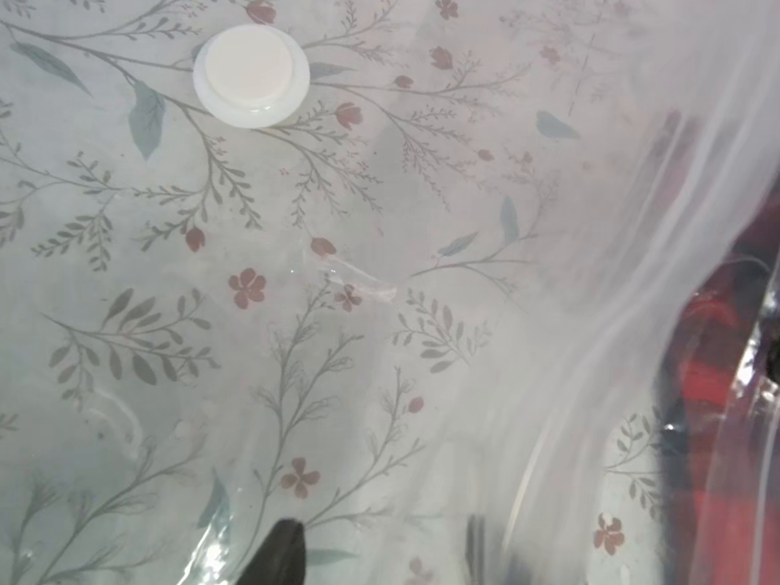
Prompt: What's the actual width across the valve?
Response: 5.7 centimeters

